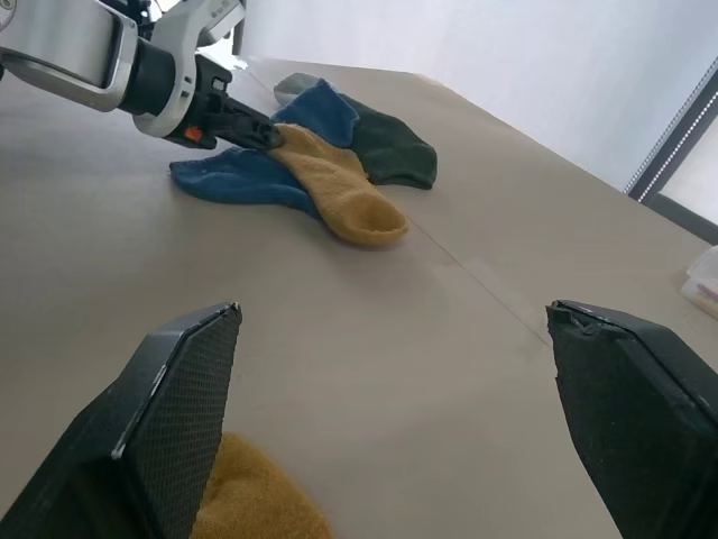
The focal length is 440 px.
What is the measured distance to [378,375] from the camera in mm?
250

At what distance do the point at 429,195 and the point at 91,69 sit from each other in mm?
306

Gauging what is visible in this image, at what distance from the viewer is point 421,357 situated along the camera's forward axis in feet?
0.884

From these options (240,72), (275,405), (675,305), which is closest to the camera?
(275,405)

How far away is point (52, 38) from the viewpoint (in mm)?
246

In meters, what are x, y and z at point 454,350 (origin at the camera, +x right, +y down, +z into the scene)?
(0.065, 0.052, 0.282)

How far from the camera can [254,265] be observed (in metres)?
0.296

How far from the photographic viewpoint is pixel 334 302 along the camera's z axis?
0.944ft

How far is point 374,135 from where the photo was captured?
1.514 feet

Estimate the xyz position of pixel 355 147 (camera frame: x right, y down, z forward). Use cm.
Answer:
(0.3, -12.5, 45.5)

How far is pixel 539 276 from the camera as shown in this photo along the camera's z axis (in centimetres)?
38.3

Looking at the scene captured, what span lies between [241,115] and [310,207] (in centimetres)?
8.9

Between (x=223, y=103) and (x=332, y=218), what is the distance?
119mm

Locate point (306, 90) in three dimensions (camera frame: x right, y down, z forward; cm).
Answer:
(-4.8, -19.1, 47.1)

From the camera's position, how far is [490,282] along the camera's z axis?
35.5cm

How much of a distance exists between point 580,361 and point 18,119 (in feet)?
1.449

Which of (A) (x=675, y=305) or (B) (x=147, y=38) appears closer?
(B) (x=147, y=38)

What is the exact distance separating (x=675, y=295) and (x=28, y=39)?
1.781ft

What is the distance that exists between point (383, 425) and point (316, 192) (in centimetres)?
19.1

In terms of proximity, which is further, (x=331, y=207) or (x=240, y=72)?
(x=240, y=72)

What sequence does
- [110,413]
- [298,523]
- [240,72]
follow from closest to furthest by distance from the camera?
[110,413] < [298,523] < [240,72]

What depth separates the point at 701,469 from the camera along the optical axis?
57 millimetres

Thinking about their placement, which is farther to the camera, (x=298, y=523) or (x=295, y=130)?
(x=295, y=130)
